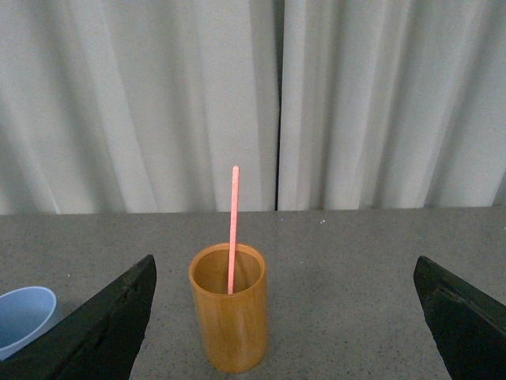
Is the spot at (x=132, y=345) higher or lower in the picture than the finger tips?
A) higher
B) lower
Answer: B
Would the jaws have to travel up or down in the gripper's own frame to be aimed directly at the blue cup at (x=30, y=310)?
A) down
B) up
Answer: A
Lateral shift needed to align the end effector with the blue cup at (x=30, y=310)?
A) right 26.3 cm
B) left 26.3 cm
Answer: B
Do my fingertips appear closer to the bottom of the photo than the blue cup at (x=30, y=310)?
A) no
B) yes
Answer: A
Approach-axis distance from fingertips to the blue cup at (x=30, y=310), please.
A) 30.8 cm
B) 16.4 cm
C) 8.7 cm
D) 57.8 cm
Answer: B
